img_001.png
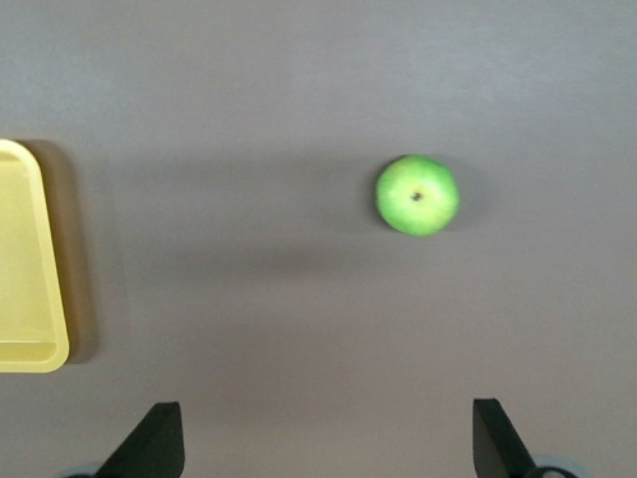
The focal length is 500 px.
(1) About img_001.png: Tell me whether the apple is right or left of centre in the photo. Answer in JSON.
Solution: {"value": "right"}
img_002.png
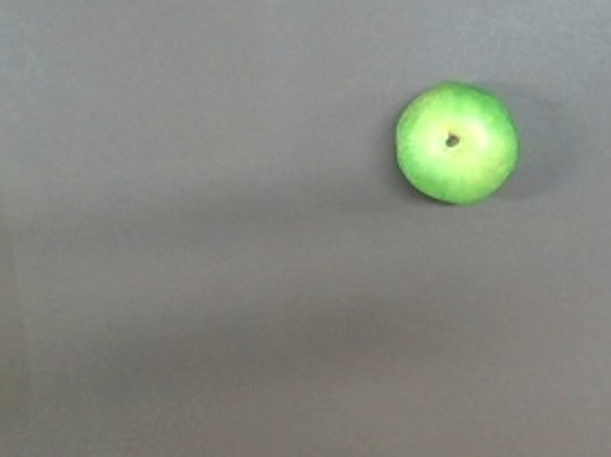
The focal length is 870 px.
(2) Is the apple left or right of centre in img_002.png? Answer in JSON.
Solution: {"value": "right"}
